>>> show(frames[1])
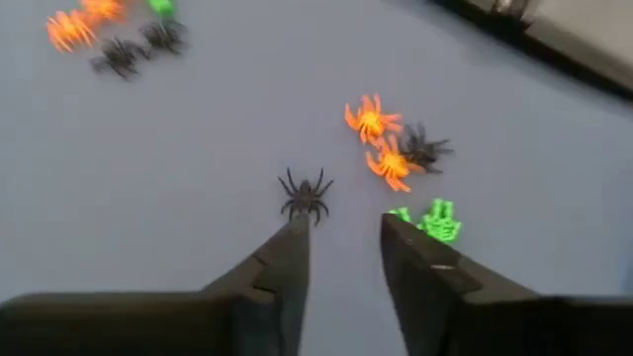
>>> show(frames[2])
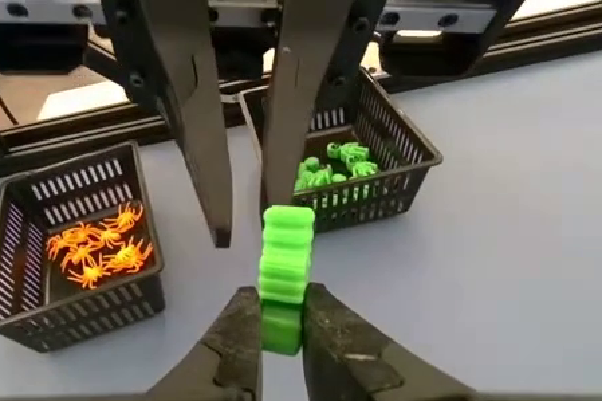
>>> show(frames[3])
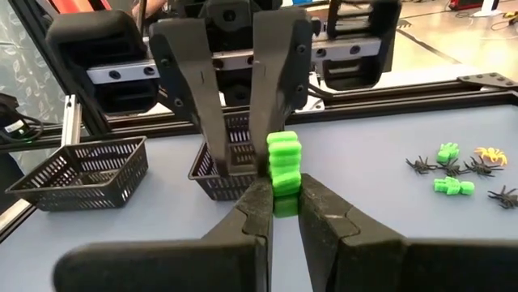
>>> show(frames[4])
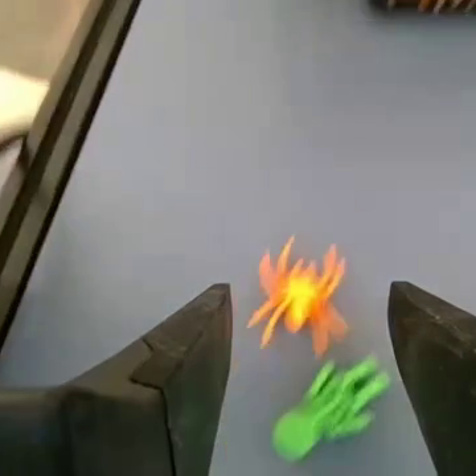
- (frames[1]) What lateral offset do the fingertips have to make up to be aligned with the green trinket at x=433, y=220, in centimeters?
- Looks like 5.1cm to the right.
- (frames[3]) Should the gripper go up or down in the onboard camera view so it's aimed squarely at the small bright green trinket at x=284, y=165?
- Camera frame says up.
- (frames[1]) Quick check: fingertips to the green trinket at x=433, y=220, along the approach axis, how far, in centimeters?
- 5.5cm in the pointing direction.
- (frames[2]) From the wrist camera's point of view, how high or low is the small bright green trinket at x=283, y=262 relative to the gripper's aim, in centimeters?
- Should be 1.7cm up.
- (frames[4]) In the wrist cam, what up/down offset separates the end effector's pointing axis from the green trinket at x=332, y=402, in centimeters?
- Around 3.0cm down, I think.
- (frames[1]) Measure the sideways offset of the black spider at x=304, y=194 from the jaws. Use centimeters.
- 1.7cm to the left, more or less.
